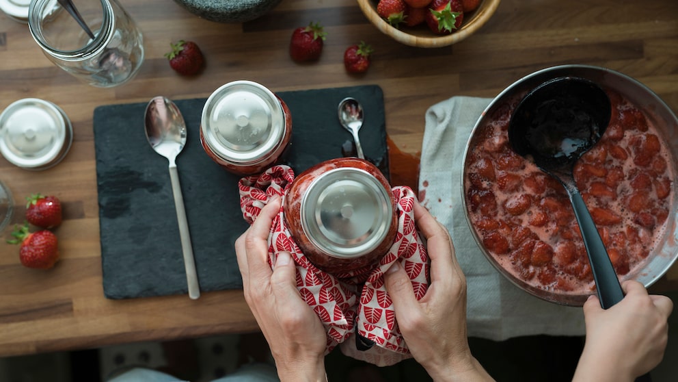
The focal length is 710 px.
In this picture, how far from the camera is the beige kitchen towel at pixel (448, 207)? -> 71.3cm
